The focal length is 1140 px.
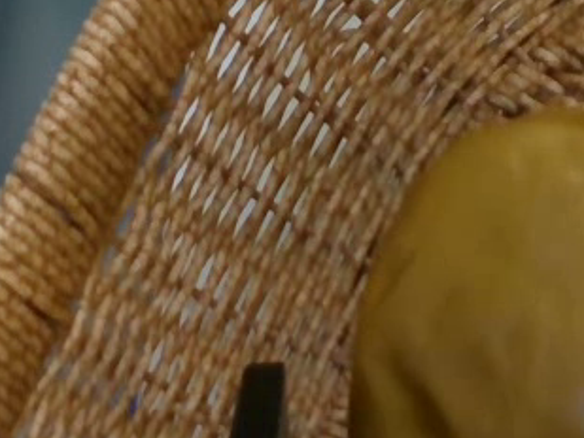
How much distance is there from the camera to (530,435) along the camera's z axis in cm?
16.6

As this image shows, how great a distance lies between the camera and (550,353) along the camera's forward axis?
166 mm

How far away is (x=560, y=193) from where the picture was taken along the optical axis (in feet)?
0.565

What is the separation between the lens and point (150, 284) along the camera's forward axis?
0.220 meters

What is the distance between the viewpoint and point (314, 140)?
0.238 metres

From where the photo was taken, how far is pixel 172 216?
221 millimetres

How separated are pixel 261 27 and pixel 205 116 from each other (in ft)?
0.069

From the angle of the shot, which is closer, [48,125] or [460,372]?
[460,372]

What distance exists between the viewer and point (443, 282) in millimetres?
177

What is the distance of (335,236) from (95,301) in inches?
2.18

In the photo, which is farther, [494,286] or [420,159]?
[420,159]

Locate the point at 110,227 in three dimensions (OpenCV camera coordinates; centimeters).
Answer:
(-3.3, 0.2, 21.0)

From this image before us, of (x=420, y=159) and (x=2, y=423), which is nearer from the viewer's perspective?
(x=2, y=423)

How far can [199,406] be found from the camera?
0.229 meters

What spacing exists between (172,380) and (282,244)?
3.6cm

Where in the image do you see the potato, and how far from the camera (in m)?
[530,338], 0.168 m

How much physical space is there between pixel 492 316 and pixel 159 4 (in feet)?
0.272

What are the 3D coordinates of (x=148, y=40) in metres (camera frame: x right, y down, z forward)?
(-0.026, -0.032, 0.205)
